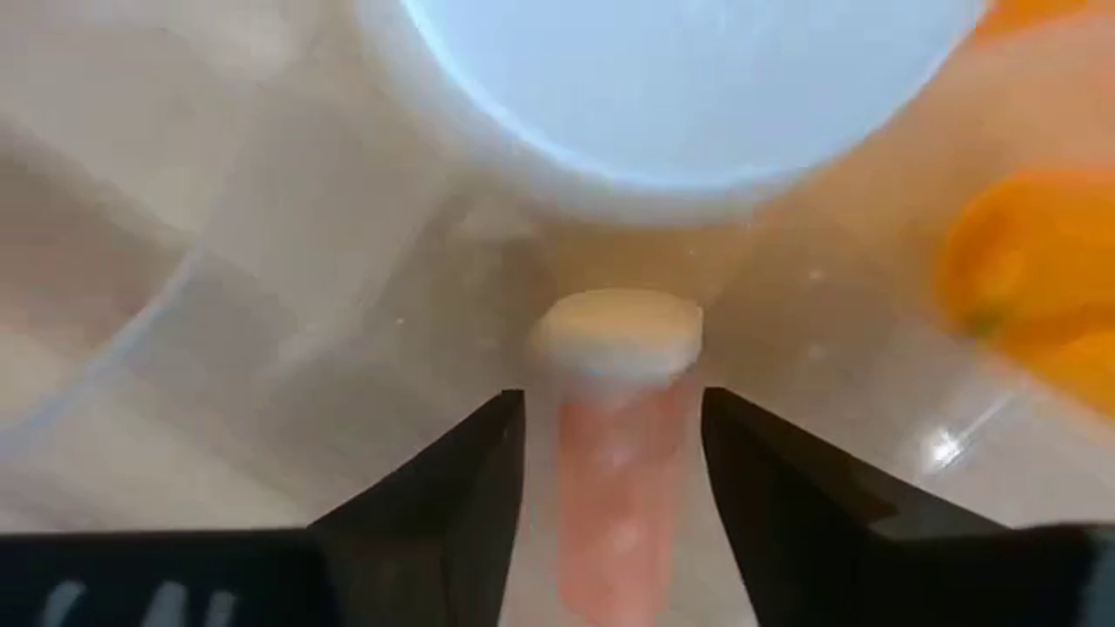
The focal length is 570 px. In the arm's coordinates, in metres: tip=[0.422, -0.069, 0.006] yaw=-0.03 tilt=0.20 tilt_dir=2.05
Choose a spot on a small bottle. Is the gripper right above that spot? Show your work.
Small bottle: at (614, 471)
Going straight down, the gripper lands at: (625, 404)
Offset right in the picture ≈ -0.002 m
Offset up in the picture ≈ -0.015 m
Picture right, in the arm's axes = (cos(yaw), sin(yaw)) = (cos(-0.03), sin(-0.03)) = (1.000, -0.030)
Picture up, in the arm's axes = (-sin(yaw), cos(yaw)) = (0.030, 1.000)
Move = offset right × picture right + offset up × picture up = -0.002 × (1.000, -0.030) + (-0.015) × (0.030, 1.000) = (-0.002, -0.015) m
Goal = tip + move = (0.422, -0.069) + (-0.002, -0.015) = (0.420, -0.084) m
Length of the move = √((-0.002)² + (-0.015)²) = 0.015 m
Lined up (within 0.02 m)? 0.015 < 0.02, so yes
